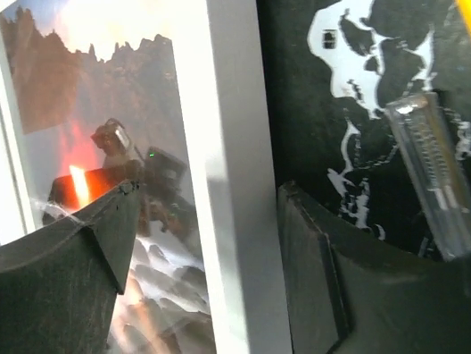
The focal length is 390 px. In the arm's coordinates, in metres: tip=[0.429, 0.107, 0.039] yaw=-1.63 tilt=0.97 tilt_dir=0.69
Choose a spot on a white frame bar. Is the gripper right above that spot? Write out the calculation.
White frame bar: pixel (216, 34)
Going straight down, the gripper lands at: (206, 189)
Offset right in the picture ≈ 0.009 m
Offset up in the picture ≈ 0.057 m
Picture right, in the arm's axes = (cos(yaw), sin(yaw)) = (cos(-1.63), sin(-1.63)) = (-0.059, -0.998)
Picture up, in the arm's axes = (-sin(yaw), cos(yaw)) = (0.998, -0.059)
Move = offset right * picture right + offset up * picture up = 0.009 * (-0.059, -0.998) + 0.057 * (0.998, -0.059) = (0.056, -0.012) m
New position = tip + move = (0.429, 0.107) + (0.056, -0.012) = (0.485, 0.095) m
Distance to move = sqrt(0.056^2 + (-0.012)^2) = 0.057 m
Lined up (within 0.02 m)? 0.057 >= 0.02, so no
